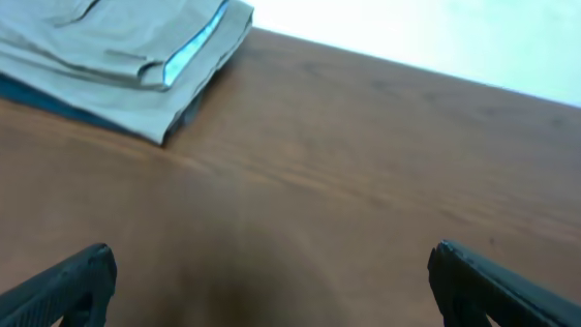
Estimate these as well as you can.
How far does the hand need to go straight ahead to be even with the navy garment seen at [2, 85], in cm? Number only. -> 23.8
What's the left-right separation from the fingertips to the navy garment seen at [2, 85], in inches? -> left: 10.2
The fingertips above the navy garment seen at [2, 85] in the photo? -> no
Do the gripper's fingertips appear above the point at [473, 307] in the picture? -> yes
